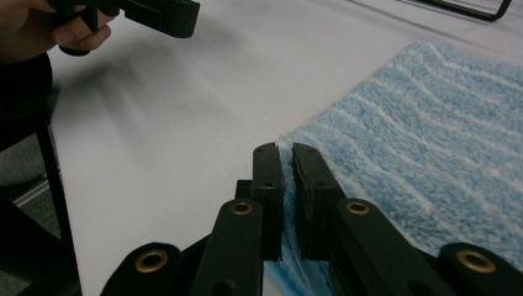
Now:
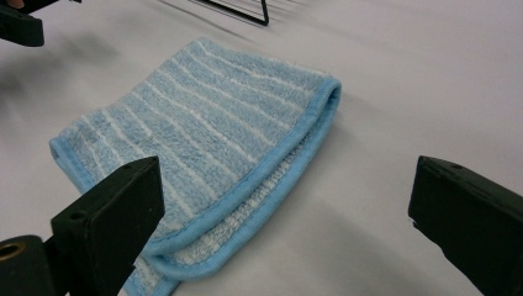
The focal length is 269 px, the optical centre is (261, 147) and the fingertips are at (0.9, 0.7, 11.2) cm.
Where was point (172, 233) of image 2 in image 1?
out of view
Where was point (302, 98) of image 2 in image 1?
out of view
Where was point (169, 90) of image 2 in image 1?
[411, 120]
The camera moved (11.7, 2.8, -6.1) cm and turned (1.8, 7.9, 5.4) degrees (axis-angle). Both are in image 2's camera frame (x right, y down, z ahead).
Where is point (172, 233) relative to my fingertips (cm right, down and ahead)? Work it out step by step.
Match in image 1: out of view, so can't triangulate
Depth by eye ≈ 13.0 cm
Right of the camera = (x − centre x) × depth / focal length = (172 − 261) × 13.0 / 269 = -4.3 cm
Down from the camera = (y − centre y) × depth / focal length = (233 − 147) × 13.0 / 269 = 4.2 cm
From the fingertips = (right, down, depth) − fingertips = (-4.3, 4.2, 13.0) − (0.9, 0.7, 11.2) = (-5.2, 3.5, 1.8) cm
Between the fingers? no
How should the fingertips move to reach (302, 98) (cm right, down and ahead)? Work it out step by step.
Match in image 1: out of view, so can't triangulate
Depth by eye ≈ 15.6 cm
Right of the camera = (x − centre x) × depth / focal length = (302 − 261) × 15.6 / 269 = 2.4 cm
Down from the camera = (y − centre y) × depth / focal length = (98 − 147) × 15.6 / 269 = -2.8 cm
From the fingertips = (right, down, depth) − fingertips = (2.4, -2.8, 15.6) − (0.9, 0.7, 11.2) = (1.5, -3.5, 4.4) cm
Between the fingers? no
